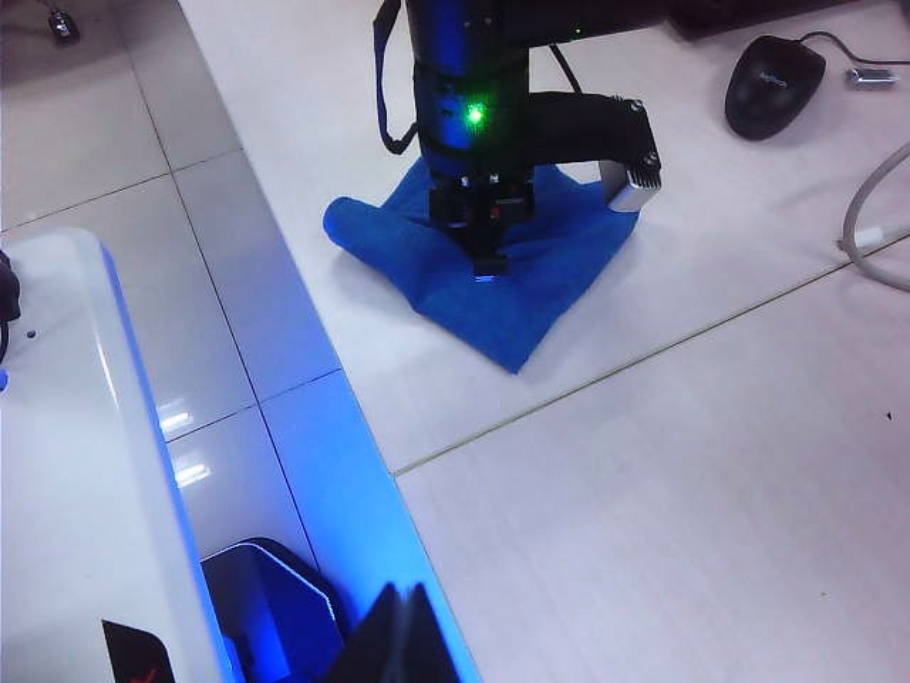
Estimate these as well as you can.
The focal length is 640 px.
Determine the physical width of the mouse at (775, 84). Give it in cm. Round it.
6 centimeters

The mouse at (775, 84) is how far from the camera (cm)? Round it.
48 centimeters

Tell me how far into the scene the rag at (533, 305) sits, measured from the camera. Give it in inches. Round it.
17 inches

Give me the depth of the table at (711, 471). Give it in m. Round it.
0.38 meters

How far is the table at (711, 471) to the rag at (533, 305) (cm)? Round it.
15 centimeters

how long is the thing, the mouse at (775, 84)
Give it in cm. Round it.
9 centimeters

